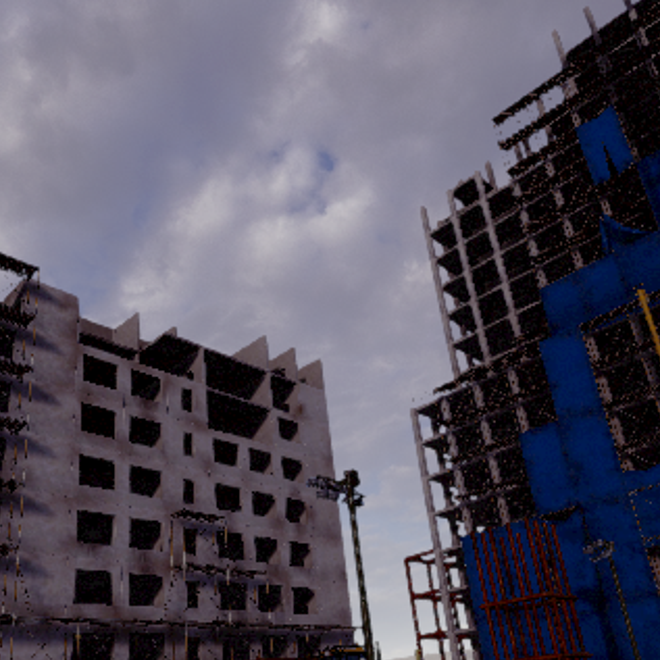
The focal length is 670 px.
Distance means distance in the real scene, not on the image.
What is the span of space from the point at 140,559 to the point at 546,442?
122 feet

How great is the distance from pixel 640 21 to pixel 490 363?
1483 inches

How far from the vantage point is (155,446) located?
170 feet

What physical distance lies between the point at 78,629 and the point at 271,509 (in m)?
23.0

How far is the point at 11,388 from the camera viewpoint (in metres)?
43.3

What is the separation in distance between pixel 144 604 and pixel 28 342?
817 inches

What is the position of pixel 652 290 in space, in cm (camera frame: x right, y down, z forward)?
(2929, -313, 6360)

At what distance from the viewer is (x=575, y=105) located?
7860cm

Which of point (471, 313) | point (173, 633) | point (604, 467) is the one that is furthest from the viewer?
point (471, 313)

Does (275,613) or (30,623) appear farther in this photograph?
(275,613)

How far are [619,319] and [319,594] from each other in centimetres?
3778

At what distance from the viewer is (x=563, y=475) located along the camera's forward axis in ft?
192

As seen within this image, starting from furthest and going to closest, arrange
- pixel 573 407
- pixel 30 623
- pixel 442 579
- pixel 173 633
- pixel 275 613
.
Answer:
pixel 442 579 > pixel 573 407 > pixel 275 613 > pixel 173 633 > pixel 30 623

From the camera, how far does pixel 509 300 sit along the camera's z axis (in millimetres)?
75646

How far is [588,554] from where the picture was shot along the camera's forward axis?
54.2 m

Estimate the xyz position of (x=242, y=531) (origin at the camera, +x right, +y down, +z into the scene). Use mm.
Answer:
(-7253, 16732, 52751)

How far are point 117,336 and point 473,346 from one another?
41.0 metres

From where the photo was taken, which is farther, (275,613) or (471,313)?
(471,313)

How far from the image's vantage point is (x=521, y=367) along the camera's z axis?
6796 centimetres

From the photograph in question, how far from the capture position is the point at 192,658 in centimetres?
4690

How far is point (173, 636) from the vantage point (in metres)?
43.7

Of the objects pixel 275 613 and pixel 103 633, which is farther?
pixel 275 613

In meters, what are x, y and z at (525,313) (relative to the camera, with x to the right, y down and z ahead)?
(21.16, -1.33, 74.88)
